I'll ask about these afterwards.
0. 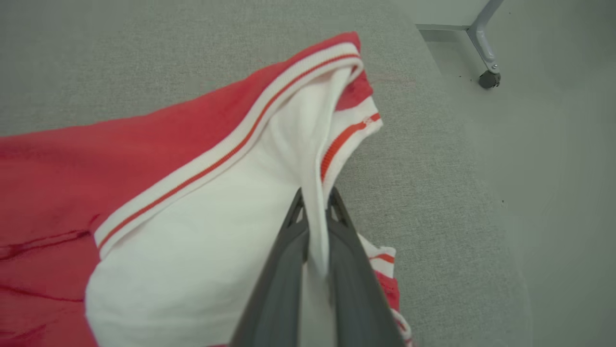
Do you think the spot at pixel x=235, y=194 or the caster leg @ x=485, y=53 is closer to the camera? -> The spot at pixel x=235, y=194
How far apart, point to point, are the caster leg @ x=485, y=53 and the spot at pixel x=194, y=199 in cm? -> About 101 centimetres
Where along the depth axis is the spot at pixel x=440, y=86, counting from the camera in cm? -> About 26 centimetres
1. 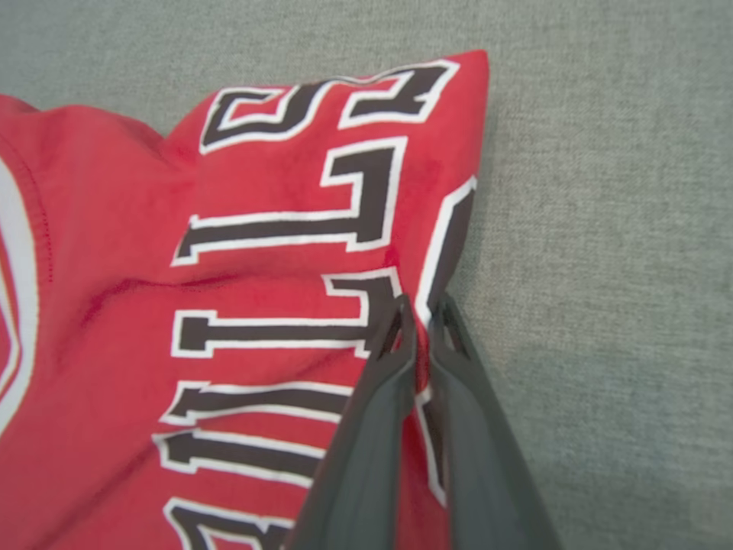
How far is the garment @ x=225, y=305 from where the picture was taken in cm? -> About 13 centimetres
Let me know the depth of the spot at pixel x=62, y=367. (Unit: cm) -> About 15 centimetres
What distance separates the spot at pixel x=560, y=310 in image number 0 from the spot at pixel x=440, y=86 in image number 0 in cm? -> About 73 centimetres
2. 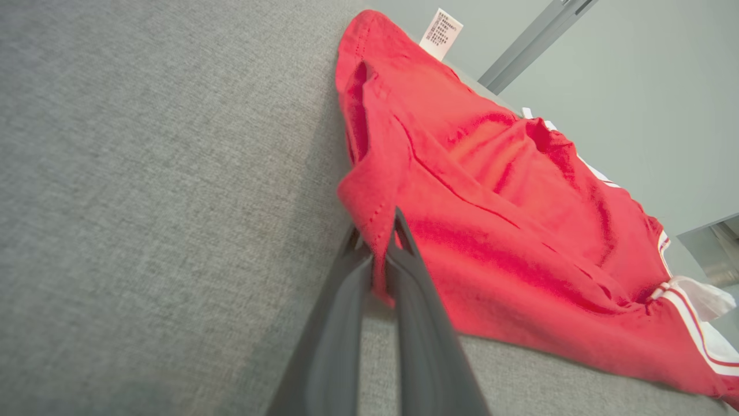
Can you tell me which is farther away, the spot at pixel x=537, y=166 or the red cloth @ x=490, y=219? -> The spot at pixel x=537, y=166
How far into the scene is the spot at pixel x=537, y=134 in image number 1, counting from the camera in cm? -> About 11 centimetres
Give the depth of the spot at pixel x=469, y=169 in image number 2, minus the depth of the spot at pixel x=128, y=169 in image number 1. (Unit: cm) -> 4 centimetres
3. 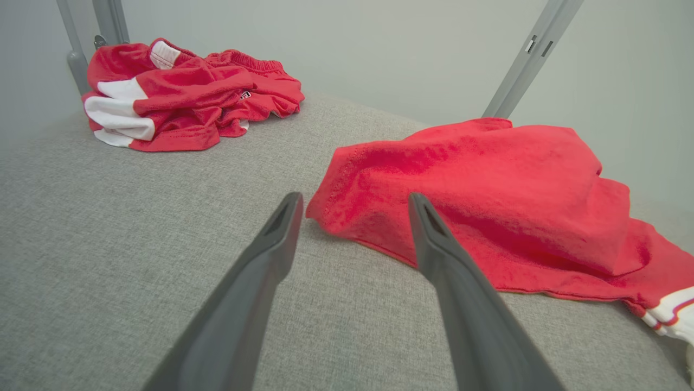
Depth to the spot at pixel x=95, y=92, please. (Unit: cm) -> About 22 centimetres
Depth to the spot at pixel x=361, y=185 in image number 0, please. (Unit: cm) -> About 20 centimetres
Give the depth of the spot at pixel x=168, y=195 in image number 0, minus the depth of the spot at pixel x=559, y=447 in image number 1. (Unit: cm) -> 8 centimetres
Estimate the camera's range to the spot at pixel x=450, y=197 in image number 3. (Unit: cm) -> About 18 centimetres
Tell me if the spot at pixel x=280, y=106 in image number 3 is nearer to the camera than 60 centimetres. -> Yes
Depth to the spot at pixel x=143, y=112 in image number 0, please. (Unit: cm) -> About 19 centimetres
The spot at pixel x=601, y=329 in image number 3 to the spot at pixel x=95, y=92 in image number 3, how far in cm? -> About 44 centimetres
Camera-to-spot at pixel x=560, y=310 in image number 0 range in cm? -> About 56 centimetres
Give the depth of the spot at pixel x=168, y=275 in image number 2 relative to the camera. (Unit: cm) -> About 9 centimetres
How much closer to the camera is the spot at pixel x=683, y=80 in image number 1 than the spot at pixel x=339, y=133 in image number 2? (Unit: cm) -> 5 centimetres
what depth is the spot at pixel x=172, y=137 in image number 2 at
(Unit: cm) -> About 11 centimetres
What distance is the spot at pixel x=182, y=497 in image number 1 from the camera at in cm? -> About 12 centimetres
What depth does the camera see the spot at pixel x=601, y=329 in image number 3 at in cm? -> About 18 centimetres
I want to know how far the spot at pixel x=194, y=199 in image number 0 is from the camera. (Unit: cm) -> About 17 centimetres
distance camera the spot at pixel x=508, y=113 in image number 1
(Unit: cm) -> About 11 centimetres
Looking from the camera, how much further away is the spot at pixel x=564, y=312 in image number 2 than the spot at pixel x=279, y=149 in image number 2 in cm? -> About 2 centimetres
